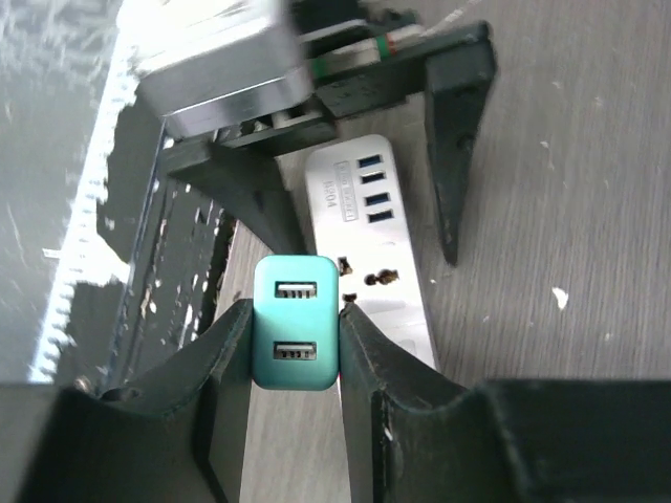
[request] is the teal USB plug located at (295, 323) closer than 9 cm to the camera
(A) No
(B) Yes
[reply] A
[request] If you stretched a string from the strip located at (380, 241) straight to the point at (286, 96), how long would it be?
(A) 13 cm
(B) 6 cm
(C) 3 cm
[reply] A
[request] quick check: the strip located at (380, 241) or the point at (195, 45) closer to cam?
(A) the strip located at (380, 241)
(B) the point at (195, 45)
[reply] B
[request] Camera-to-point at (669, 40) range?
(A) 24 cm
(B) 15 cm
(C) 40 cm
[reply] A
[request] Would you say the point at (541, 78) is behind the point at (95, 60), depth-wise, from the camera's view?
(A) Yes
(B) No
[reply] B
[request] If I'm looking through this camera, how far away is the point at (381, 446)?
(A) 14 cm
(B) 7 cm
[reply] B
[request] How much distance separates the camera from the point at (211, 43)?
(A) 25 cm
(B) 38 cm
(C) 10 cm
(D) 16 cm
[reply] C
